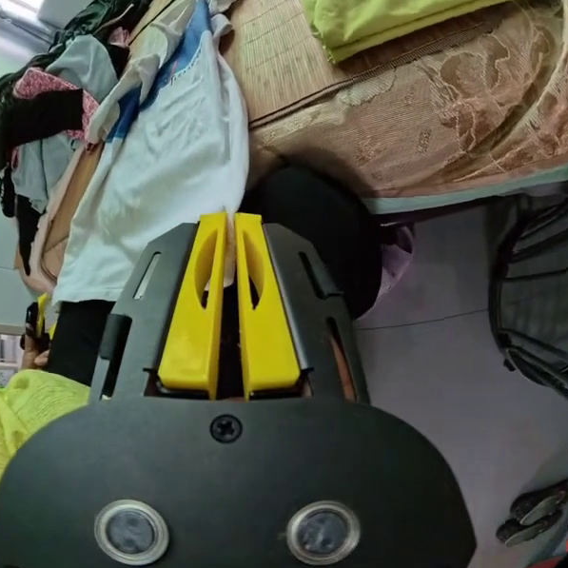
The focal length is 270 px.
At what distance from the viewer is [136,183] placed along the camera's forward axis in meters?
0.415

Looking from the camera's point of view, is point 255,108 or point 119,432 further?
point 255,108

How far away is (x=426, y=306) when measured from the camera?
74.8 centimetres

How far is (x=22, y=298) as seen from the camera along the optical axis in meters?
1.554

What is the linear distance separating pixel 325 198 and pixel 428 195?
142mm

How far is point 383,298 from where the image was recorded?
81.2cm

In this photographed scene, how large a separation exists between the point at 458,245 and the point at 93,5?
178.4cm

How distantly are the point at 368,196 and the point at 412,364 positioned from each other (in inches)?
23.48

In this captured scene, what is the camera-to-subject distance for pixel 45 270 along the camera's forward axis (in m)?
0.837

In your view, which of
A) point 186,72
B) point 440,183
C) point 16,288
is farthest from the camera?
point 16,288

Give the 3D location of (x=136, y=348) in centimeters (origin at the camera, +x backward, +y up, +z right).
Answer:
(-6.5, -1.9, -3.9)

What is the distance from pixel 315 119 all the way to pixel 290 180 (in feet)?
0.251

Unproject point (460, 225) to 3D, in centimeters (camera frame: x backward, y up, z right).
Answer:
(-70.6, 14.7, 53.4)

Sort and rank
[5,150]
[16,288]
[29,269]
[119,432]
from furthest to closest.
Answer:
[16,288]
[29,269]
[5,150]
[119,432]

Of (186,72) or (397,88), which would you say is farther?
(186,72)

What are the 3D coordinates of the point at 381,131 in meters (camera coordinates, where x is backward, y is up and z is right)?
(-0.254, 0.159, 0.114)

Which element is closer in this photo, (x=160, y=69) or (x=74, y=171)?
(x=160, y=69)

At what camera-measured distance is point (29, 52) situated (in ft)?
3.759

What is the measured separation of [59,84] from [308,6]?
952 mm

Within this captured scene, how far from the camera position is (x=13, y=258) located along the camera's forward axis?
1.468 meters

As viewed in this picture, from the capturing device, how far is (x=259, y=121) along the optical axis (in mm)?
294

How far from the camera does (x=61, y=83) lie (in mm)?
530
